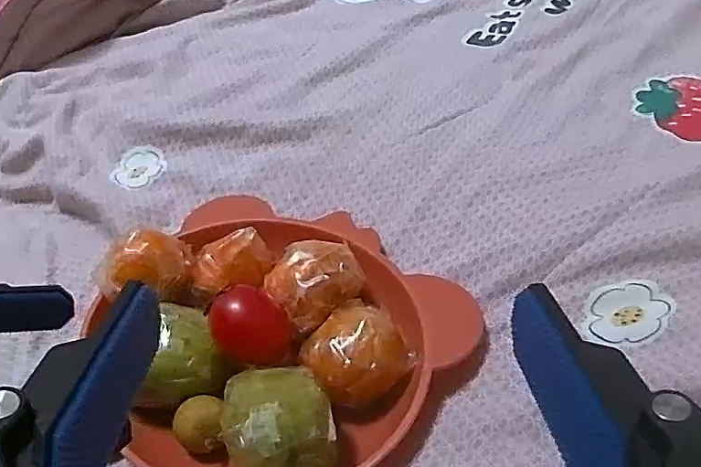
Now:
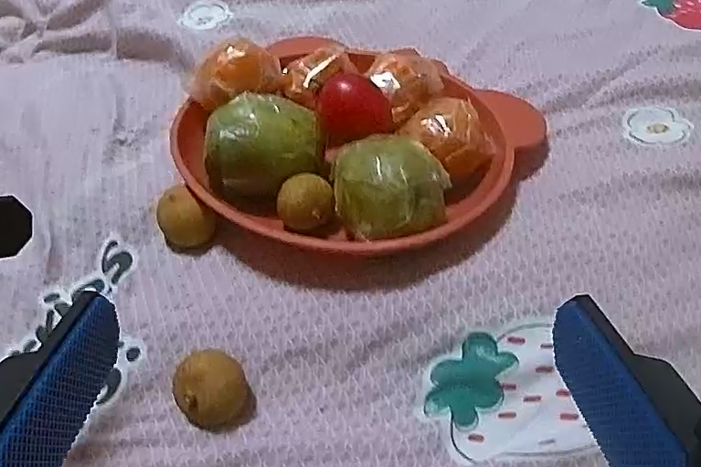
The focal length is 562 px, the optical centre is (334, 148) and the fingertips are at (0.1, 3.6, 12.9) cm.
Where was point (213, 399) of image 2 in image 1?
out of view
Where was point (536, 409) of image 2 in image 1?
out of view
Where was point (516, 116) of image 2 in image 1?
[447, 315]
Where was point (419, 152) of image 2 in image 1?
[305, 395]
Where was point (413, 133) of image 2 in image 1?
[310, 360]
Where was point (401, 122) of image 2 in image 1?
[308, 333]
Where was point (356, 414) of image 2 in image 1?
out of view
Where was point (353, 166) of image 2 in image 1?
[229, 417]
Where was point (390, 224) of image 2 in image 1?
out of view
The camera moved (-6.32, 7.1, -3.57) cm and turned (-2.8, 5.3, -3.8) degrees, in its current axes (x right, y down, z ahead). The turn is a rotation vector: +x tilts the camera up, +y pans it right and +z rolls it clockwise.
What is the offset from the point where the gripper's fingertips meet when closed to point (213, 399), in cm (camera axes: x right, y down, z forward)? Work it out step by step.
Same point in image 1: out of view, so can't triangulate
Estimated depth ≈ 17.0 cm
Right of the camera ≈ -4.0 cm
Down from the camera ≈ 8.4 cm
From the fingertips = (right, down, depth) − fingertips = (-4.0, 8.4, 17.0) − (0.1, 3.6, 12.9) = (-4.1, 4.8, 4.1) cm
Between the fingers? no
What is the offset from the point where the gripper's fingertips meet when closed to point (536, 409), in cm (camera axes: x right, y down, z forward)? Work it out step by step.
Same point in image 1: out of view, so can't triangulate
Estimated depth ≈ 15.9 cm
Right of the camera ≈ 6.6 cm
Down from the camera ≈ 8.5 cm
From the fingertips = (right, down, depth) − fingertips = (6.6, 8.5, 15.9) − (0.1, 3.6, 12.9) = (6.5, 4.9, 3.0) cm
Between the fingers? no
